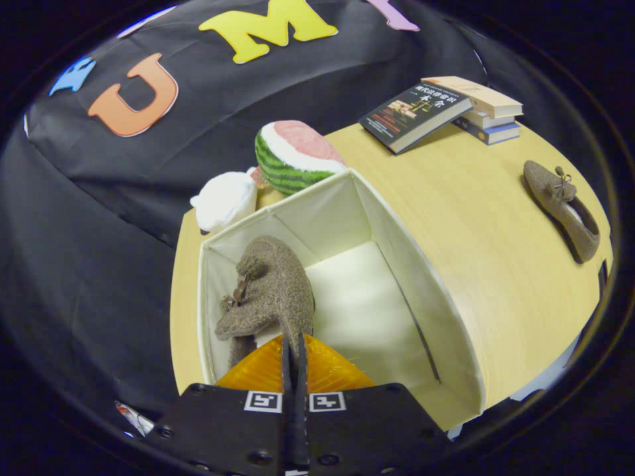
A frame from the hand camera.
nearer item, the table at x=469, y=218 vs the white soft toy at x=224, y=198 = the table
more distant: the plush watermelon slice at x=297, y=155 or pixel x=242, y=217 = pixel x=242, y=217
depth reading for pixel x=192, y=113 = 454 millimetres
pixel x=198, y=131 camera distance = 512 millimetres
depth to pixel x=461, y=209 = 291 millimetres
